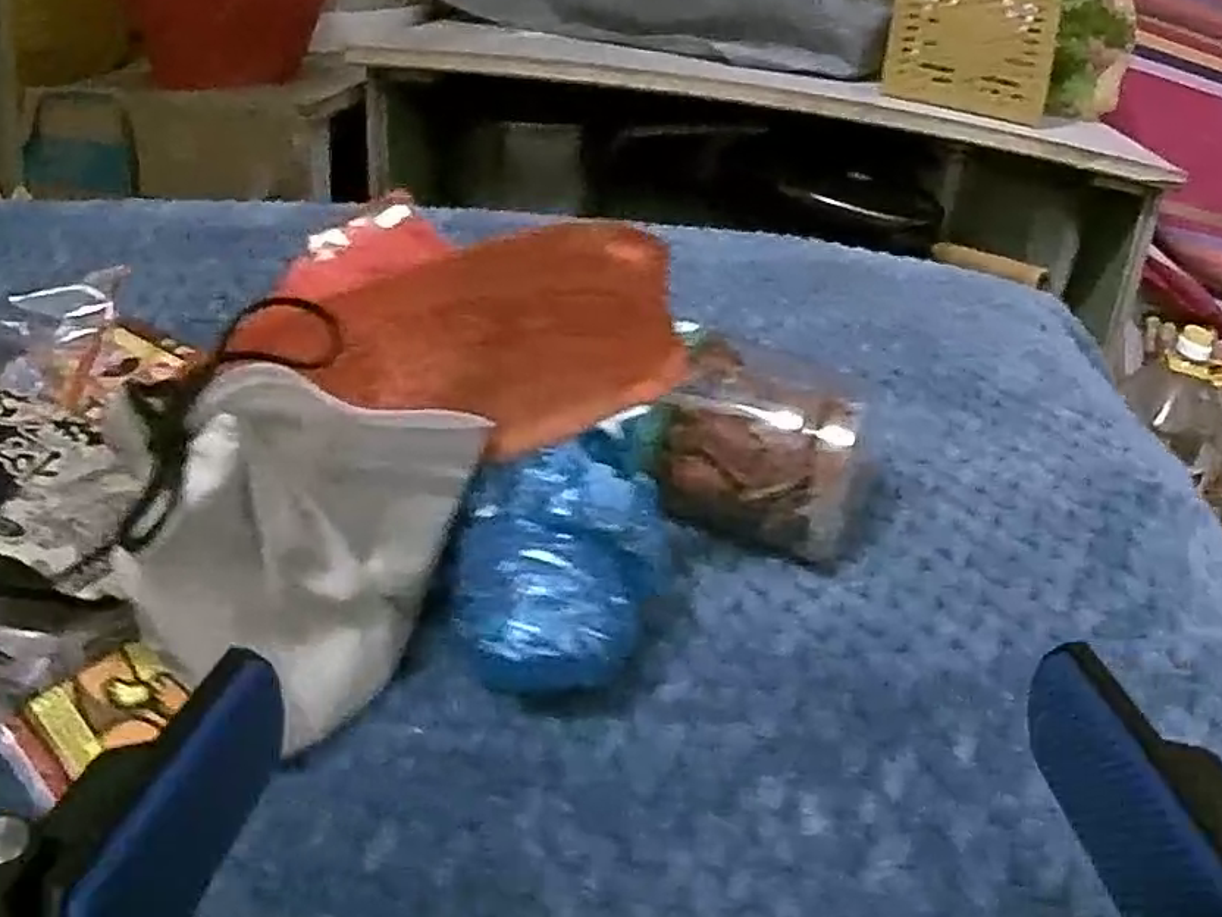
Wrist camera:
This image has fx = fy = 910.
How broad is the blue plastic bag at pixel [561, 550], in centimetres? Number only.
5.3
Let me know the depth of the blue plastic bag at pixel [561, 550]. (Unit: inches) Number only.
8.2
